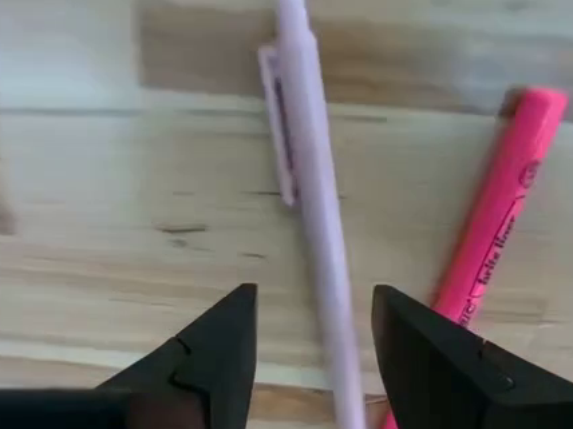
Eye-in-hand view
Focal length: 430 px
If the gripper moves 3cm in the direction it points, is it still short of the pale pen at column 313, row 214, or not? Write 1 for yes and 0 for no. 0
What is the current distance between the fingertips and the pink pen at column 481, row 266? The pink pen at column 481, row 266 is 0.043m away.
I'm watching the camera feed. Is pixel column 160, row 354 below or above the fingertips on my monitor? In the picture, pixel column 160, row 354 is below the fingertips.
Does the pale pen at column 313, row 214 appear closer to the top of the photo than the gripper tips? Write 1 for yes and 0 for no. 1.
